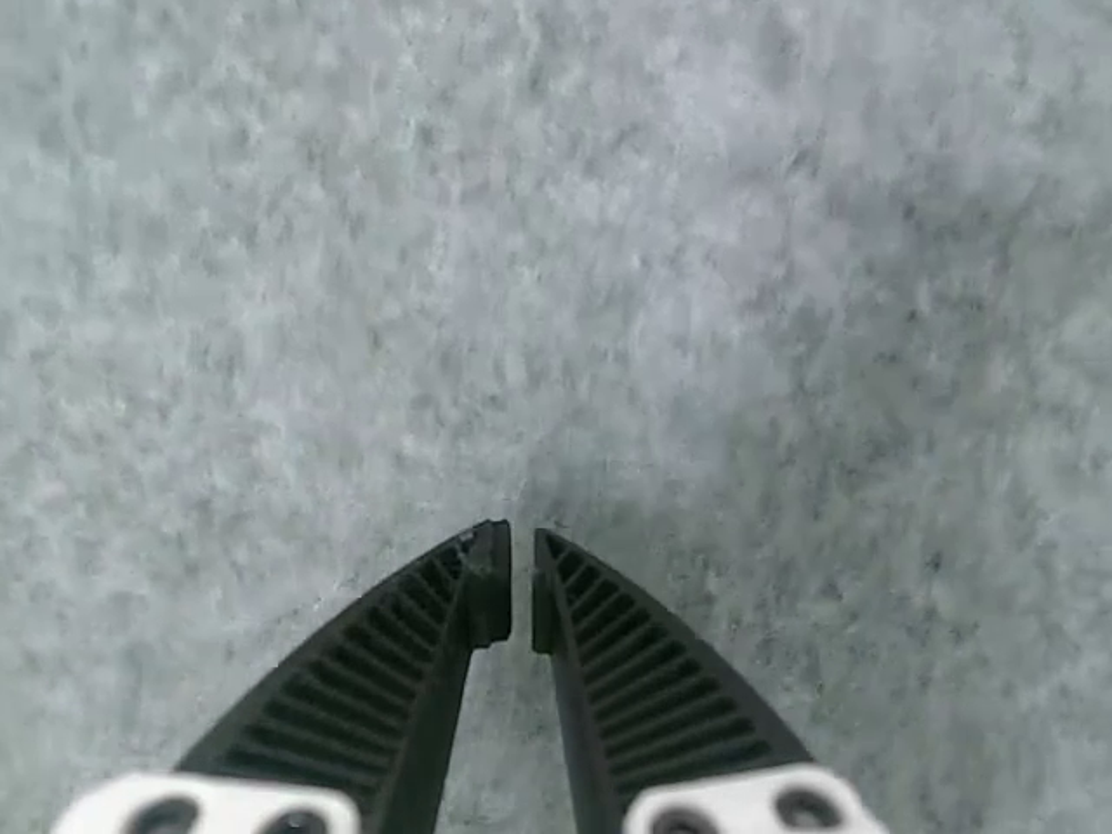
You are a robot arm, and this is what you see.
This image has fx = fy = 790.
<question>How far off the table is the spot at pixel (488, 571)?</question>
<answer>about 1.0 inches</answer>
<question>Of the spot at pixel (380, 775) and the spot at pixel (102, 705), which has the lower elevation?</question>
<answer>the spot at pixel (102, 705)</answer>
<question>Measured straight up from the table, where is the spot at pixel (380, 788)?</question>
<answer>about 2.2 inches</answer>
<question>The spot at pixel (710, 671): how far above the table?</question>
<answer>about 1.7 inches</answer>
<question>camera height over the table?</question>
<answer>about 5.5 inches</answer>
